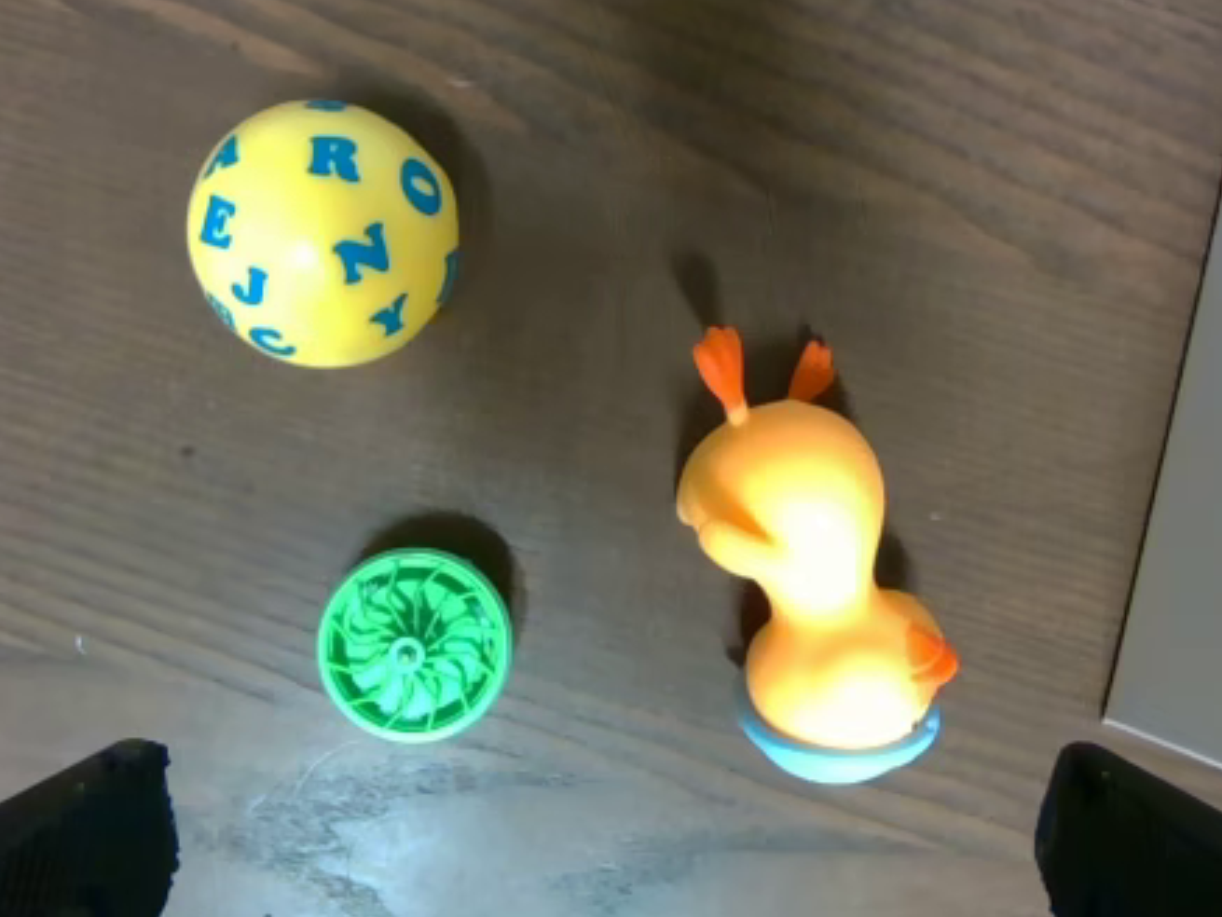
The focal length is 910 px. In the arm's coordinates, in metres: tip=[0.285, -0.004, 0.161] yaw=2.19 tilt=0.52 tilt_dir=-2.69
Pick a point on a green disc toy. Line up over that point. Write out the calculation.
Green disc toy: at (415, 624)
Spot straight below the gripper: (533, 616)
Offset right in the picture ~ -0.032 m
Offset up in the picture ~ 0.000 m
Picture right, in the arm's axes = (cos(yaw), sin(yaw)) = (cos(2.19), sin(2.19)) = (-0.580, 0.814)
Picture up, in the arm's axes = (-sin(yaw), cos(yaw)) = (-0.814, -0.580)
Move = offset right * picture right + offset up * picture up = -0.032 * (-0.580, 0.814) + 0.000 * (-0.814, -0.580) = (0.019, -0.026) m
New position = tip + move = (0.285, -0.004) + (0.019, -0.026) = (0.304, -0.030) m
Distance to move = sqrt(0.019**2 + (-0.026)**2) = 0.032 m
Already lined up (within 0.02 m)? 0.032 >= 0.02, so no
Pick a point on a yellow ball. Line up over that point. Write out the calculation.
Yellow ball: at (322, 202)
Spot straight below the gripper: (533, 616)
Offset right in the picture ~ -0.050 m
Offset up in the picture ~ 0.098 m
Picture right, in the arm's axes = (cos(yaw), sin(yaw)) = (cos(2.19), sin(2.19)) = (-0.580, 0.814)
Picture up, in the arm's axes = (-sin(yaw), cos(yaw)) = (-0.814, -0.580)
Move = offset right * picture right + offset up * picture up = -0.050 * (-0.580, 0.814) + 0.098 * (-0.814, -0.580) = (-0.051, -0.098) m
New position = tip + move = (0.285, -0.004) + (-0.051, -0.098) = (0.234, -0.102) m
Distance to move = sqrt((-0.051)**2 + (-0.098)**2) = 0.110 m
Already lined up (within 0.02 m)? 0.110 >= 0.02, so no
